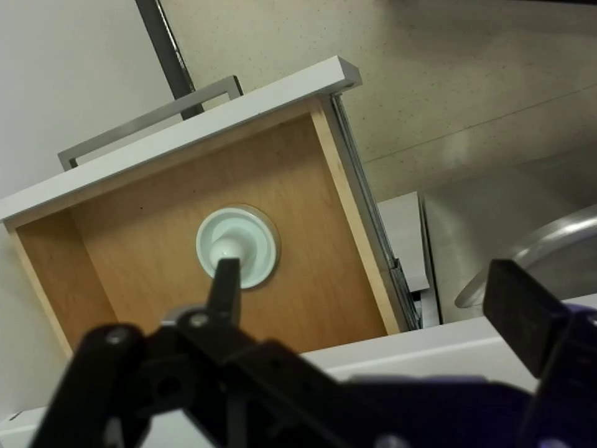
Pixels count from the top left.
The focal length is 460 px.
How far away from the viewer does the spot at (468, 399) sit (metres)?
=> 0.093
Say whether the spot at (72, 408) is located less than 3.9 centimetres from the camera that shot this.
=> No
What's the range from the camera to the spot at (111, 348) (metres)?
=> 0.100
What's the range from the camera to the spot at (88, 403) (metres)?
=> 0.084
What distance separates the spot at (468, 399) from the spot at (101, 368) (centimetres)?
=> 7.5
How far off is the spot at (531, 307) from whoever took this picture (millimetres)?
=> 135
